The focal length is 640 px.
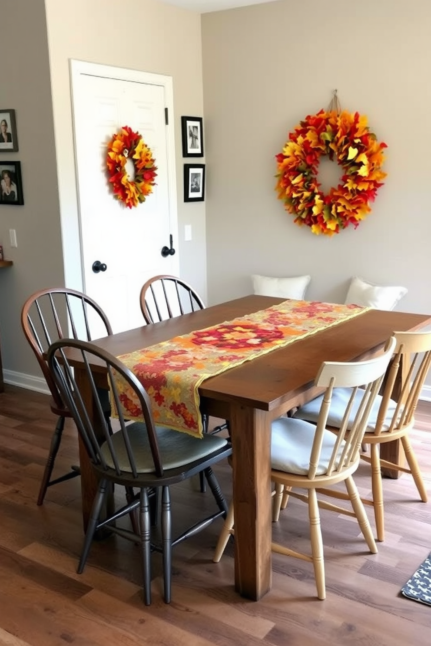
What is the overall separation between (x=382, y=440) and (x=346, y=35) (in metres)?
2.81

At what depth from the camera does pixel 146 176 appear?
14.3 ft

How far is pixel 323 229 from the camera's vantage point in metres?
4.40

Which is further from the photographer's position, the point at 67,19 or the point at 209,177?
the point at 209,177

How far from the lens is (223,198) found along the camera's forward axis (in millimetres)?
4910

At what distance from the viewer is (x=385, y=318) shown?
3.05 m

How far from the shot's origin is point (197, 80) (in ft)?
15.7

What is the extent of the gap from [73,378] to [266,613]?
3.44 ft

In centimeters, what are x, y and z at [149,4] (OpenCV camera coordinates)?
(-44, -211, 427)

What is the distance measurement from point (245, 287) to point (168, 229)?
75 centimetres

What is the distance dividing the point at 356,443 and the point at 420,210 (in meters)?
2.26

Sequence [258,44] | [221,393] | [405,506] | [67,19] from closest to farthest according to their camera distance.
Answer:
[221,393], [405,506], [67,19], [258,44]

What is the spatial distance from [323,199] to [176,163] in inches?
44.1

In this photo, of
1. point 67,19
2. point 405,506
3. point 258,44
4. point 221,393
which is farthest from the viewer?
point 258,44

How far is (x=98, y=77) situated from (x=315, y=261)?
6.18 ft

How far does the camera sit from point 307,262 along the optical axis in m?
4.59

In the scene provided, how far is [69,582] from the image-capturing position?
92.7 inches

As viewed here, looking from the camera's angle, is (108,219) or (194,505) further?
(108,219)

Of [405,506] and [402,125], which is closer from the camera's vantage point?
[405,506]

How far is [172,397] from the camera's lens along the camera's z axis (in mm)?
2186

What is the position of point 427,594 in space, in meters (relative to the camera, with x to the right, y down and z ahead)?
(0.74, 0.94, 2.23)

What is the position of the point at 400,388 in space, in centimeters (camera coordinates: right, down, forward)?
(85, 30, 297)

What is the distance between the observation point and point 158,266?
4.67m
